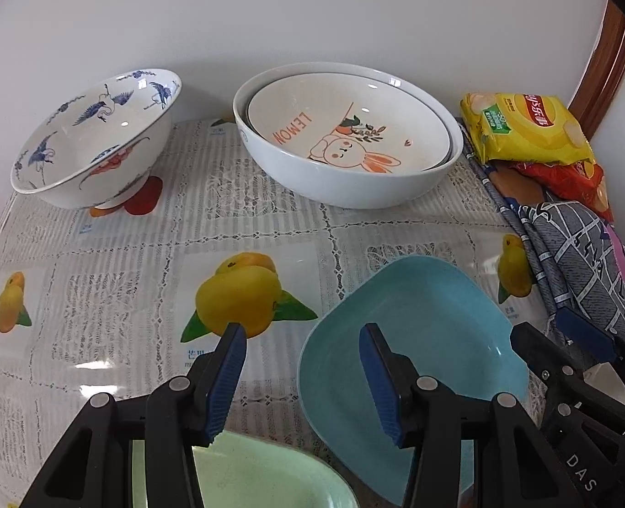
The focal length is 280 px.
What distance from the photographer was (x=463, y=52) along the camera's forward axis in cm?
26.8

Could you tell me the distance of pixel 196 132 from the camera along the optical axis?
0.914ft

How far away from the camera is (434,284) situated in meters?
0.185

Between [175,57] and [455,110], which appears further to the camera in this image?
[455,110]

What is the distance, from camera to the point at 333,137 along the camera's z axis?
26.6cm

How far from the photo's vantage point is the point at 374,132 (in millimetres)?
276

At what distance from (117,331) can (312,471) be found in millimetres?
156

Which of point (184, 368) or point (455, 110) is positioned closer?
point (184, 368)

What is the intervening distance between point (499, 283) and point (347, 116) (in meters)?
0.229

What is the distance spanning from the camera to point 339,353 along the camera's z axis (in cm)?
16.1

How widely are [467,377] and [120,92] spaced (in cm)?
41.7

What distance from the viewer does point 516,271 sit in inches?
8.48

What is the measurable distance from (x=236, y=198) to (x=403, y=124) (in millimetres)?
185

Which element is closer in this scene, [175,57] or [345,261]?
[345,261]

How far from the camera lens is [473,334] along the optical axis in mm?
173

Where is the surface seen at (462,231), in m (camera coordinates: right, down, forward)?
(0.136, -0.021, 0.228)

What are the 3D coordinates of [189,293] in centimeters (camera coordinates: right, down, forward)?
(-8.4, 2.7, 17.8)
